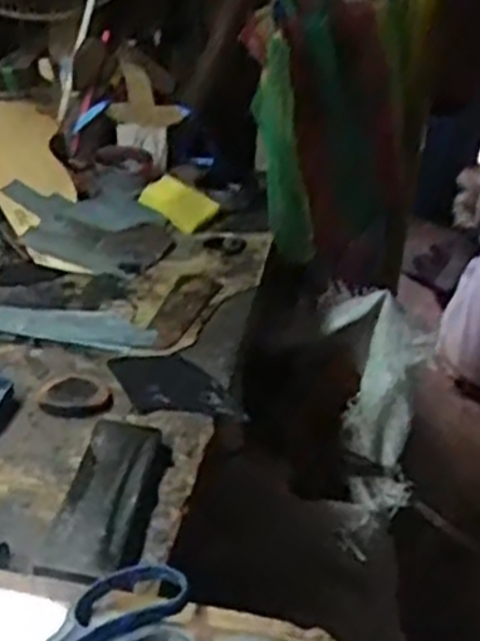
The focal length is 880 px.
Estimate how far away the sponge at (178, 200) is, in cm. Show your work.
Edges: (150, 183), (207, 222)
True size ≈ 8.0 cm
Size in pixels = √((207 − 150)² + (222 − 183)²) = 69 px
Distance = focal length × true size / size in pixels = 880 × 8.0 / 69 = 102.0 cm
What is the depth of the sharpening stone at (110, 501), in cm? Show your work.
Edges: (146, 426), (78, 582)
True size ≈ 11.6 cm
Size in pixels = √((146 − 78)² + (582 − 426)²) = 170 px
Distance = focal length × true size / size in pixels = 880 × 11.6 / 170 = 60.0 cm
